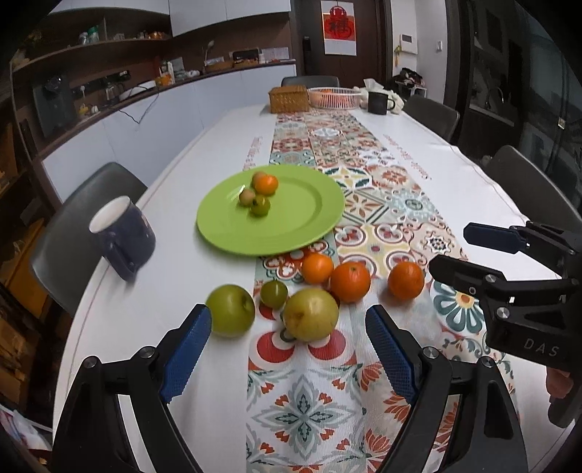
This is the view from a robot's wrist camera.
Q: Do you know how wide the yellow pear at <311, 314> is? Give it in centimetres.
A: Something like 4.8 centimetres.
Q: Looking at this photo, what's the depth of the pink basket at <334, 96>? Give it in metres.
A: 0.753 metres, roughly.
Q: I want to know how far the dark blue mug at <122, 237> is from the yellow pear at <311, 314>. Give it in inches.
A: I'd say 10.0 inches.
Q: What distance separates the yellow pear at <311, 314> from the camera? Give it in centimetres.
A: I'd estimate 16.9 centimetres.
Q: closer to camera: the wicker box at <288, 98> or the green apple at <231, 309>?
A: It looks like the green apple is nearer.
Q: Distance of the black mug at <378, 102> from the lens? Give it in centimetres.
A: Its depth is about 72.0 centimetres.
